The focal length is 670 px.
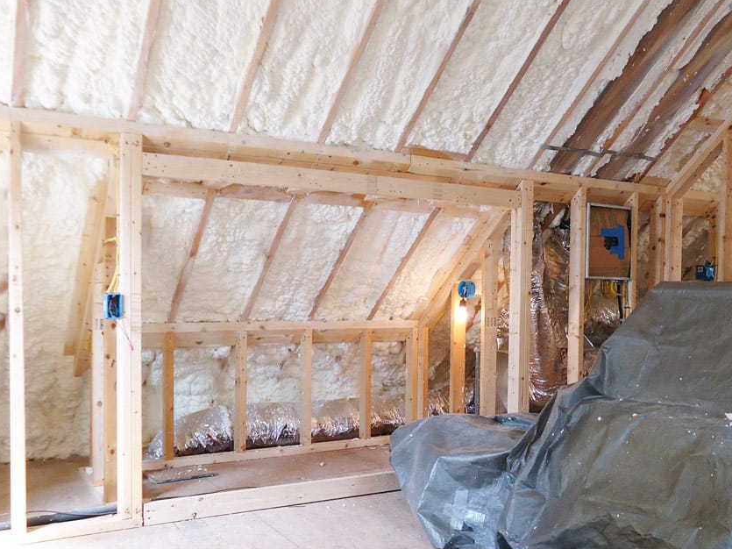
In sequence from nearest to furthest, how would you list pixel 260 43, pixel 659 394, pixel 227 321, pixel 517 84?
pixel 659 394 < pixel 260 43 < pixel 517 84 < pixel 227 321

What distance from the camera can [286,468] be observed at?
4608 millimetres

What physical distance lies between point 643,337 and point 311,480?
230 centimetres

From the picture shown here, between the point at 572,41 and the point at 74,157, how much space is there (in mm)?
2814

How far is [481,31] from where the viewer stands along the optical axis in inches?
143

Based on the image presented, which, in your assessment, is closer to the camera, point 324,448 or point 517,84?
point 517,84

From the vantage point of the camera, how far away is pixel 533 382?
510 cm

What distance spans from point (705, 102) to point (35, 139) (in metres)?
4.06

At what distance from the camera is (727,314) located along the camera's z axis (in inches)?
101

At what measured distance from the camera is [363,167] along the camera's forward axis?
406cm

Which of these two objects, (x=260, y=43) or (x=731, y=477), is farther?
(x=260, y=43)

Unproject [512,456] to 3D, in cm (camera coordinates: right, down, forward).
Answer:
(66, 81, 290)

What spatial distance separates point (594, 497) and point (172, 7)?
280cm

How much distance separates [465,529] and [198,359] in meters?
2.69

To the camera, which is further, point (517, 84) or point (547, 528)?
point (517, 84)

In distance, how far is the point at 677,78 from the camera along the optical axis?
166 inches

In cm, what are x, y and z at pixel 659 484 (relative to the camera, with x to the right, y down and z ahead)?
(105, 75, 227)

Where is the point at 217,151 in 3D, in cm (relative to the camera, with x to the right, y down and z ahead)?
(-81, -67, 375)

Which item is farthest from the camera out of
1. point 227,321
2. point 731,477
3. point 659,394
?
point 227,321

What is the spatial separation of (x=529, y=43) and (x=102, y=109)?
7.47 ft

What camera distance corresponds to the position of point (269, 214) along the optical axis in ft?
14.0

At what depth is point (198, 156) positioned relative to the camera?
3.74m

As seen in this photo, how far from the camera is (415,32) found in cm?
354
